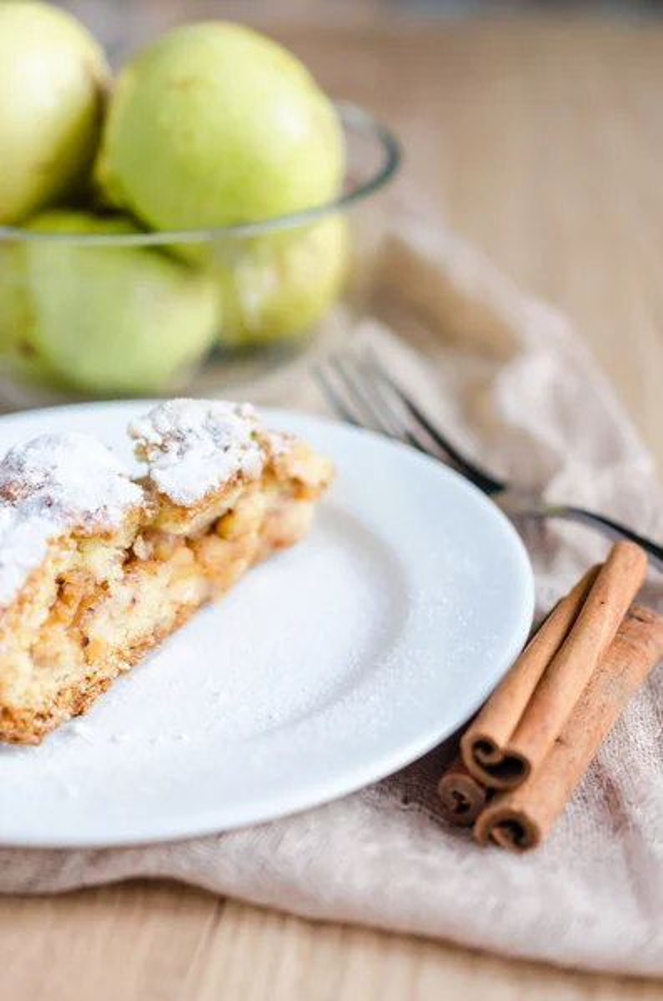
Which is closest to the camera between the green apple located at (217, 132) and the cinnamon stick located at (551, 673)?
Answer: the cinnamon stick
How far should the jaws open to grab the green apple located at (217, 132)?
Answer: 71 mm
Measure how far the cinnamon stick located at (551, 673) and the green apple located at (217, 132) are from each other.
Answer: 214 mm
